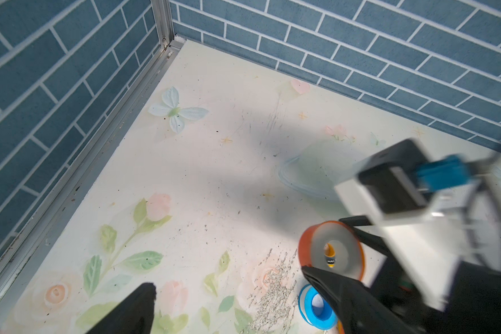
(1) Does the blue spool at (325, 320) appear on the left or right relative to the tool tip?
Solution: It's right for the blue spool at (325, 320).
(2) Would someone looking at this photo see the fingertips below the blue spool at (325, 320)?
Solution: No.
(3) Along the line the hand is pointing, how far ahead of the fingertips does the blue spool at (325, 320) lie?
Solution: 3.8 in in the pointing direction.
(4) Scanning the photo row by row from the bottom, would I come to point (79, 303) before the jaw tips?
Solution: Yes.
